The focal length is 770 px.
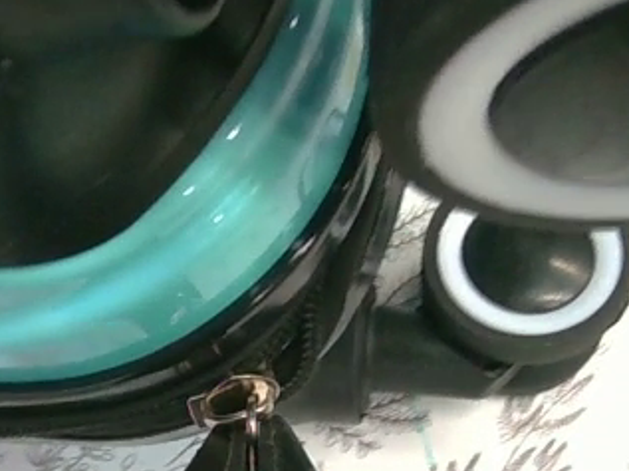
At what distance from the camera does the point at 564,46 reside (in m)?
0.061

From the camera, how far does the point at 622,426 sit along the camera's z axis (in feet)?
0.753

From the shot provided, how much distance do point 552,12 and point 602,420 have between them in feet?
0.656

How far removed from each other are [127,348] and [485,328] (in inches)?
4.31

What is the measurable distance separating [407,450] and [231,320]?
13.8 centimetres

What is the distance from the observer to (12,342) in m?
0.110

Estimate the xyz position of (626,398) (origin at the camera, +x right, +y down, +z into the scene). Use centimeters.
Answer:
(9.3, 4.9, 23.2)

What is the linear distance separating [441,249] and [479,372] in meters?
0.036

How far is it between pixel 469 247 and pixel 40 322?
4.90 inches

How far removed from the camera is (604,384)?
235mm

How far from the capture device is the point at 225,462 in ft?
0.365

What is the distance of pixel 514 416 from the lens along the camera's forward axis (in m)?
0.235

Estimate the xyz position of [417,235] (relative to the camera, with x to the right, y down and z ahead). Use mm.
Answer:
(34, 1, 260)

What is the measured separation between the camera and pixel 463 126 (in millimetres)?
71

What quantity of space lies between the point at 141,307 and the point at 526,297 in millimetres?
117

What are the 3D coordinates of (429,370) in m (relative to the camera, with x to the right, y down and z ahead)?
(0.032, 0.038, 0.214)

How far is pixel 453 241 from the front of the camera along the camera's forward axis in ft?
0.673

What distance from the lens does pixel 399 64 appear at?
65 millimetres
